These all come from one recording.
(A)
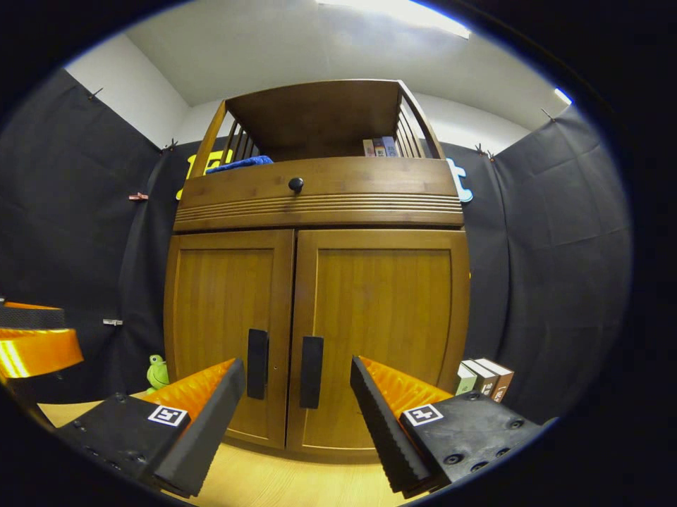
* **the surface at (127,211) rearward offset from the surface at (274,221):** 339 millimeters.
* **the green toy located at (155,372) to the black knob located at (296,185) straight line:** 635 millimeters.
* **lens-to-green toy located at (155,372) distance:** 372 millimeters.
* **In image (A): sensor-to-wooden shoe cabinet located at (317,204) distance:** 368 millimeters.
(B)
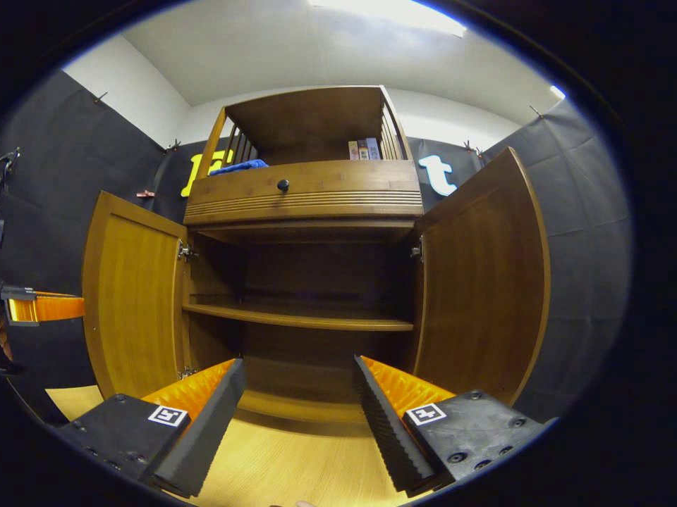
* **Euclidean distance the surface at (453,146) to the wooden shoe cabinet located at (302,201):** 1242 millimeters.
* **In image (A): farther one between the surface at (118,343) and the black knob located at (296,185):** The surface at (118,343).
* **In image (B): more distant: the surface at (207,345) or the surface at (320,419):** The surface at (207,345).
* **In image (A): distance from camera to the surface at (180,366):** 314 millimeters.
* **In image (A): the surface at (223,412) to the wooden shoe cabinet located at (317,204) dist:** 346 millimeters.
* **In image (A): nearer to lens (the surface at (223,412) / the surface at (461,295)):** The surface at (223,412).
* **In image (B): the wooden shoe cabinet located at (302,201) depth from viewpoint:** 454 millimeters.
